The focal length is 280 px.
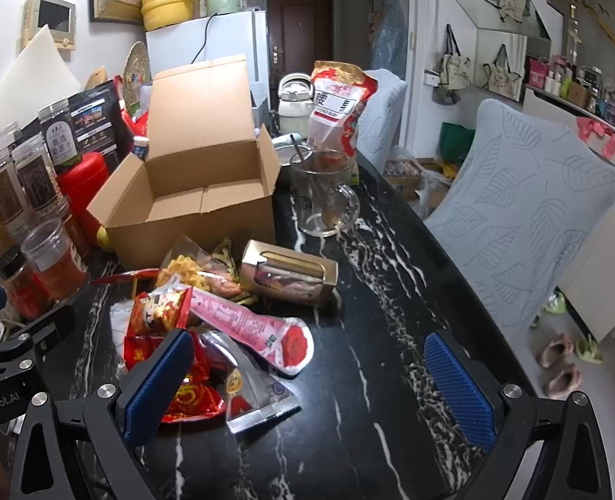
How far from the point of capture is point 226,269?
0.319 meters

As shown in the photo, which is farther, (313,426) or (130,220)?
(130,220)

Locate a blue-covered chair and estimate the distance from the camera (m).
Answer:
[529, 210], 0.479 m

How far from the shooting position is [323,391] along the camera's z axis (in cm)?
24.0

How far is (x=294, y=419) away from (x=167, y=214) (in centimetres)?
41.3

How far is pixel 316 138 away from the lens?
50.3 centimetres

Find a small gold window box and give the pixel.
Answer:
[291,274]

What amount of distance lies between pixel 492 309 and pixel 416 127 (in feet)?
6.003

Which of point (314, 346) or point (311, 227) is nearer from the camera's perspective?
point (314, 346)

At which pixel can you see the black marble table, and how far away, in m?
[361,392], 0.237 m

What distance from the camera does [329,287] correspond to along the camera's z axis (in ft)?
0.952

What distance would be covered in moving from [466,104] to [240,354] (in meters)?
2.468

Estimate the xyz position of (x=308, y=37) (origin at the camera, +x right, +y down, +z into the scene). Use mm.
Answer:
(12, -2882, 3017)

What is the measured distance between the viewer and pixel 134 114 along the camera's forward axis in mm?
630

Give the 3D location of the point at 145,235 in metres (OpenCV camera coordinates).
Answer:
(-0.211, -0.018, 0.320)

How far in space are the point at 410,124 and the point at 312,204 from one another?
2001 mm

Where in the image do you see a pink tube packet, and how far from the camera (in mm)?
(252, 330), 261 mm

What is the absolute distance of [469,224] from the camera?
2.055 ft

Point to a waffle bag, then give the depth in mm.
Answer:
[188,271], 287 mm

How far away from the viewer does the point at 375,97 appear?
69.0 centimetres

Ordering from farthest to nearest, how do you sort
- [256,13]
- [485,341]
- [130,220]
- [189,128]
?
[256,13], [189,128], [130,220], [485,341]

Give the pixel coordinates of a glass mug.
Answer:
[325, 194]

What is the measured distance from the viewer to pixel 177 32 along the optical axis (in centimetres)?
78.5
